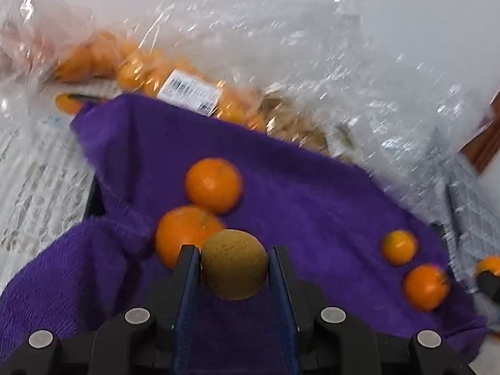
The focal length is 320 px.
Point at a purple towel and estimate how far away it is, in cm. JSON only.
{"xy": [304, 200], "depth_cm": 29.2}
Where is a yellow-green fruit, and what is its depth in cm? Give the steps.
Position in the image: (234, 259)
Opposite edges: (234, 229), (234, 300)
Size in pixels = 300 - 229 = 71 px
Real size ≈ 2.7 cm
Distance = focal length · real size / size in pixels = 320 · 2.7 / 71 = 12.2 cm
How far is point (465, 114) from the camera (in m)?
0.270
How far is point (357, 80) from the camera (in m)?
0.358
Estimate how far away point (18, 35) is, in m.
0.198
